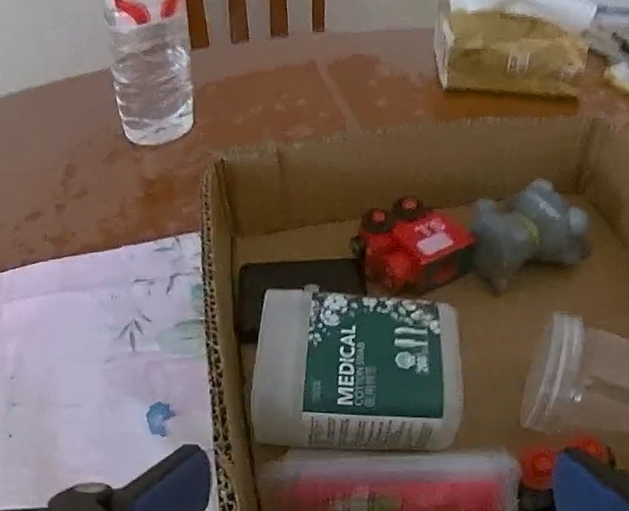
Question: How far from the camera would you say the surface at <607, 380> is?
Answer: 0.217 m

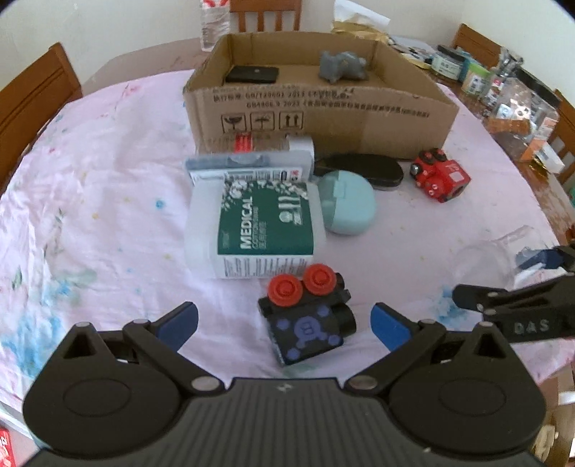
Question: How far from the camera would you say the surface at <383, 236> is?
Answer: 0.202 m

